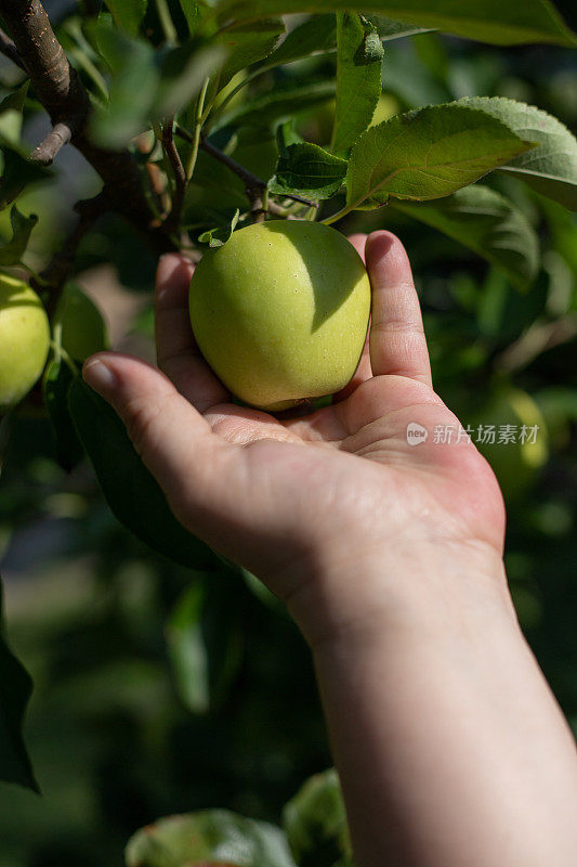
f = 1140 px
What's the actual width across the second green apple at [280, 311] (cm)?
7.0

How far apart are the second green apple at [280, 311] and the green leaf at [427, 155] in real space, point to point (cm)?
7.4

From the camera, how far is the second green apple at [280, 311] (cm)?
40.8

